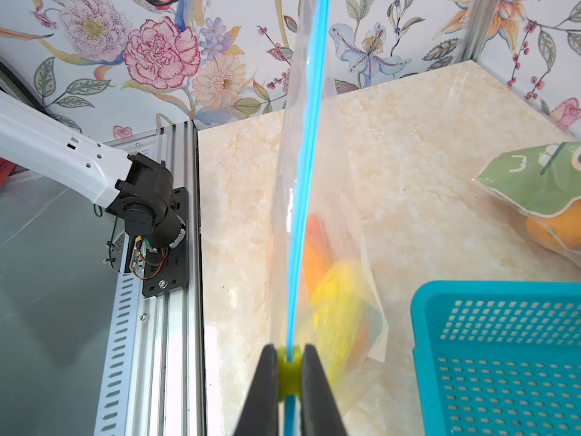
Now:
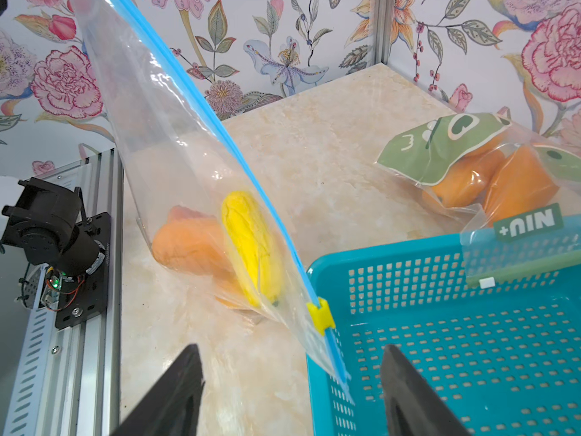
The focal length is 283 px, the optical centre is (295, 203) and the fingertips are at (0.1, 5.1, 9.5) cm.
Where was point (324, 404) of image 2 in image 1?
out of view
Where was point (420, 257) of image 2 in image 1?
[539, 301]
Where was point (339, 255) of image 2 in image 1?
[448, 284]
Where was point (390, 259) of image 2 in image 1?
[504, 297]
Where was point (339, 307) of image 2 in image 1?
[434, 332]
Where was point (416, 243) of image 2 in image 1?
[537, 287]
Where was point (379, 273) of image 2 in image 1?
[487, 308]
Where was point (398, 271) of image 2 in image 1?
[509, 310]
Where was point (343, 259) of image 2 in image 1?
[453, 289]
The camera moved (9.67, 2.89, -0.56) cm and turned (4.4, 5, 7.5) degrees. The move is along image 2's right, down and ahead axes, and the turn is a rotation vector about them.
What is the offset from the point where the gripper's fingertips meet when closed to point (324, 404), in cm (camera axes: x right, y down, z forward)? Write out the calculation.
In image 1: out of view, so can't triangulate
Depth by eye ≈ 22.7 cm
Right of the camera ≈ 2.4 cm
Down from the camera ≈ 15.0 cm
From the fingertips = (right, down, depth) - fingertips = (2.4, 15.0, 22.7) - (0.1, 5.1, 9.5) = (2.3, 9.9, 13.2) cm
Between the fingers? no
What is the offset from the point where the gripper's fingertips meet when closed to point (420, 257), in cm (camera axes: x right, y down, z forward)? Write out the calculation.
In image 1: (539, 301)
Lens distortion: small
With the camera's turn undone = (539, 301) rotated by (-4.4, -5, -7.5) degrees = (515, 288)
Shift in x = 515 - 420 = 95 px
Pixels from centre = 515 - 295 = 220 px
Depth = (focal length × move right - pixels from centre × move ahead) / shift = (283 × 9.67 - 220 × (-0.56)) / 95 = (2736.61 - (-123.2)) / 95 = 2859.81 / 95 = 30.1 cm
Right of the camera ≈ 13.4 cm
Down from the camera ≈ 5.4 cm
From the fingertips = (right, down, depth) - fingertips = (13.4, 5.4, 30.1) - (0.1, 5.1, 9.5) = (13.3, 0.3, 20.6) cm
Between the fingers? no
